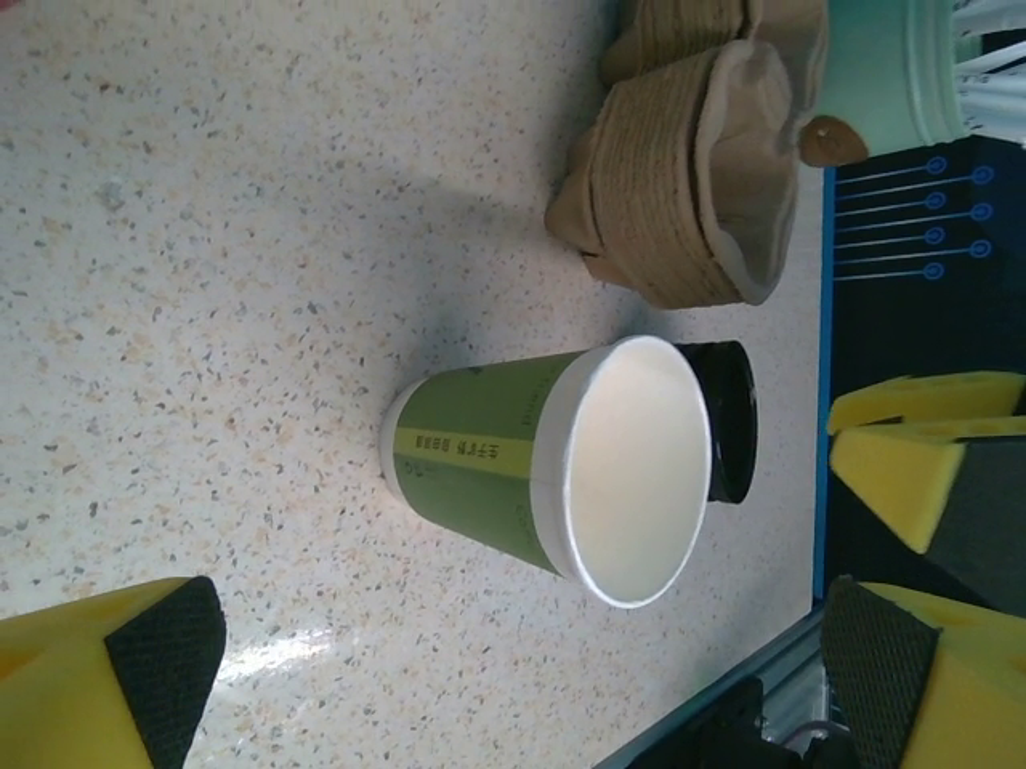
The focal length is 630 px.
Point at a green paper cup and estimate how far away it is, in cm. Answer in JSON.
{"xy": [568, 463], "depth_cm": 17.3}
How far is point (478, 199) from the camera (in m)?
0.297
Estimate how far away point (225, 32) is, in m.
0.210
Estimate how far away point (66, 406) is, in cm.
18.0
